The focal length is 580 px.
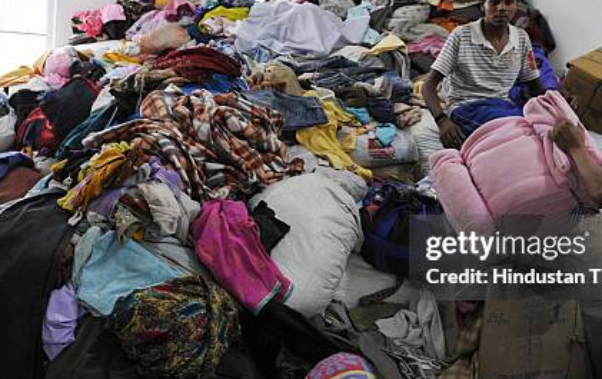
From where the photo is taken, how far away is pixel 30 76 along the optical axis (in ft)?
13.5

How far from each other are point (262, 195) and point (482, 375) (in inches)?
37.4

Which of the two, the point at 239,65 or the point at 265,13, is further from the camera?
the point at 265,13

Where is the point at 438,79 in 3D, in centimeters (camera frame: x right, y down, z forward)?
(61, -49, 253)

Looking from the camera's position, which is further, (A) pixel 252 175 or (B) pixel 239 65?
(B) pixel 239 65

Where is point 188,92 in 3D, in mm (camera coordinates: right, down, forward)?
(-513, -444, 2640)

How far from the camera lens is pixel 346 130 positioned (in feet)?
9.08

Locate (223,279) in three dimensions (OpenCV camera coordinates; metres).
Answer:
(-0.22, 0.26, 1.71)

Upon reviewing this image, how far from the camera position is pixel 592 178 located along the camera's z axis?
1405 millimetres

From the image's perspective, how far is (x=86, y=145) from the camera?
6.78 ft

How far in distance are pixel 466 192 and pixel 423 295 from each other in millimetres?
470

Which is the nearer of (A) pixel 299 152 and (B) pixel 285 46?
(A) pixel 299 152

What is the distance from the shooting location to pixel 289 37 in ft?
13.7

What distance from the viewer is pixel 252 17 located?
4.37 m

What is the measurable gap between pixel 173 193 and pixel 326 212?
1.68 ft

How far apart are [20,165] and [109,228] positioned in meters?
1.19

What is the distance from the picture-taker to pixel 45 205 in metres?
1.80

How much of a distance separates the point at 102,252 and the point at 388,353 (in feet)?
2.89

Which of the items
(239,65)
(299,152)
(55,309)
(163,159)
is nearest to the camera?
(55,309)

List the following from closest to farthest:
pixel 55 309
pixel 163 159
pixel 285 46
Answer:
pixel 55 309, pixel 163 159, pixel 285 46

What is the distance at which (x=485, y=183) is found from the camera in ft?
5.48

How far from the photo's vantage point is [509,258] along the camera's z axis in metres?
1.68

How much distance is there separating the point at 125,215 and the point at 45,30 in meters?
4.30
